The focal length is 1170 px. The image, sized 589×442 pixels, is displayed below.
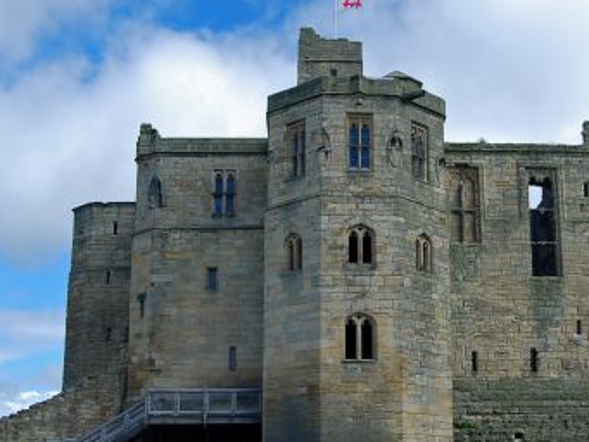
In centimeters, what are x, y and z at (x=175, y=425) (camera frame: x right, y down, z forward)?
(-404, 695, 3986)

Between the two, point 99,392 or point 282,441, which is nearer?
point 282,441

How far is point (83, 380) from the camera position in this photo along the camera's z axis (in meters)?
42.1

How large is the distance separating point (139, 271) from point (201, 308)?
2730mm

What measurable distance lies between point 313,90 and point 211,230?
7.49 meters

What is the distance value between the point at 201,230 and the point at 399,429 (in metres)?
11.8

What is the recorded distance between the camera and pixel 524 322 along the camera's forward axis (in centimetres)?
3923

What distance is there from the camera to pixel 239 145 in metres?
42.0

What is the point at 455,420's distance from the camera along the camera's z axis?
123 ft

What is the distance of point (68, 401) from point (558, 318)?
1735 centimetres

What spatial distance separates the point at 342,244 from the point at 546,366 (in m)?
9.17

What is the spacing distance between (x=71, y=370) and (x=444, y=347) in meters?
18.3

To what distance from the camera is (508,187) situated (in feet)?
133

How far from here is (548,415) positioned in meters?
37.8

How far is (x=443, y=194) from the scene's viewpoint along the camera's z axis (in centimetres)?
3734

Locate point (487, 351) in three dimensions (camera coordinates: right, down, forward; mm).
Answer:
(6485, 4375, 38851)

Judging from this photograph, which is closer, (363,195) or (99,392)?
(363,195)

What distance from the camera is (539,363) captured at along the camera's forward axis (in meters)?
38.9

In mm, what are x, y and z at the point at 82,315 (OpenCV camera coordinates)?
(-8528, 3795, 47649)

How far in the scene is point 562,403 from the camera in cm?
3802
